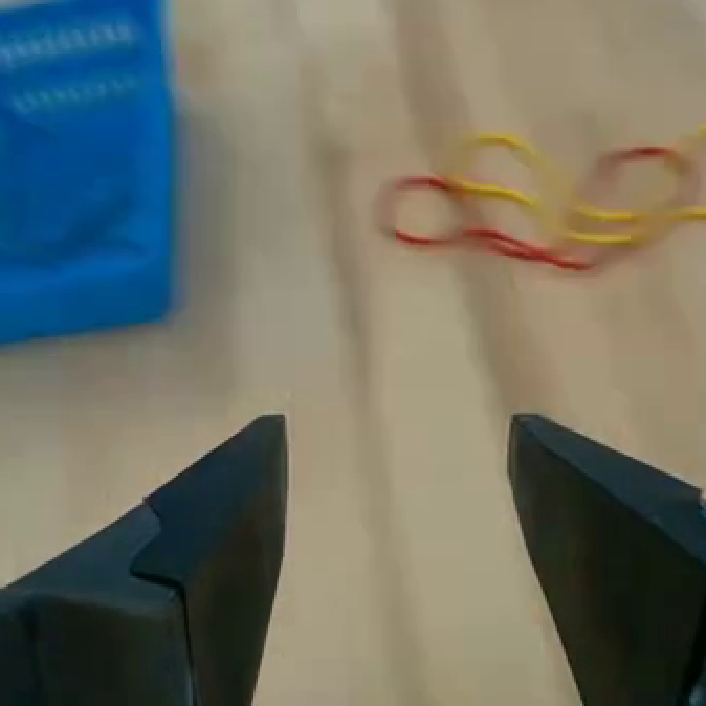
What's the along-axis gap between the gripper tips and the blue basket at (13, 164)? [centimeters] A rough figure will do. about 24 cm
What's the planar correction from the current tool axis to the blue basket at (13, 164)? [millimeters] 165 mm to the left, 23 mm up
